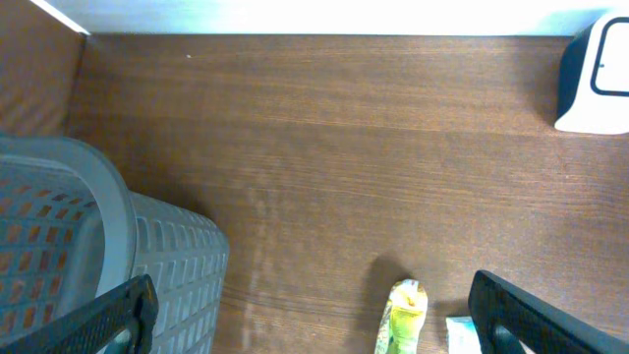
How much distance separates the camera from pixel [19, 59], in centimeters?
48.5
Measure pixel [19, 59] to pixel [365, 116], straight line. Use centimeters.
53.6
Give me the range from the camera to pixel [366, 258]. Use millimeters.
439
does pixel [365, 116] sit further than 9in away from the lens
yes
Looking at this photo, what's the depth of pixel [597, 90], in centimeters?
37.1
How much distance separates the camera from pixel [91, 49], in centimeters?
56.9
